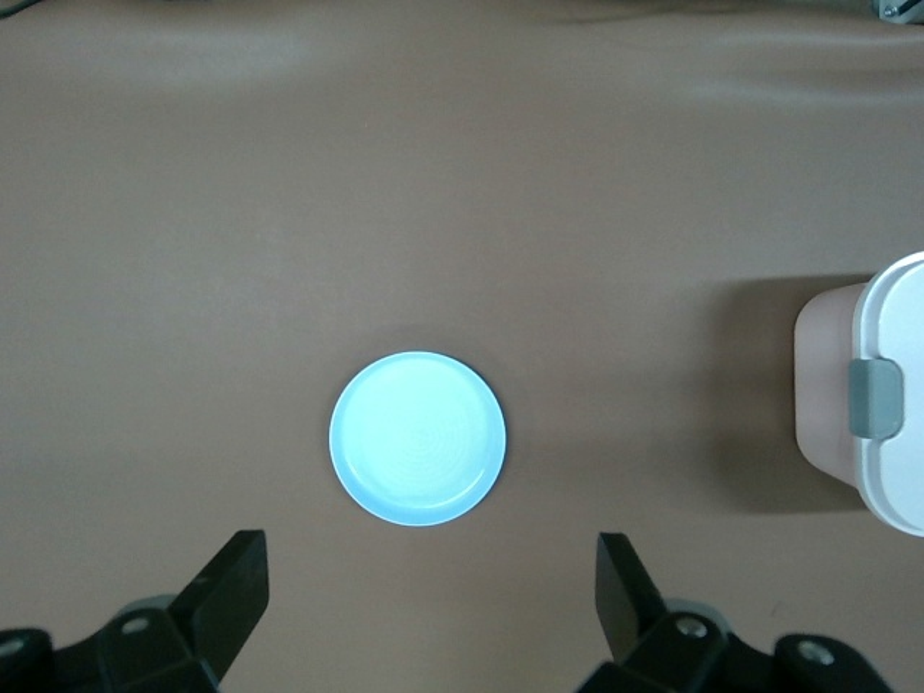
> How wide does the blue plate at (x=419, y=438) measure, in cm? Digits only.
18.6
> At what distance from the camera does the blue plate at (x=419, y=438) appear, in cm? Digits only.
60.3
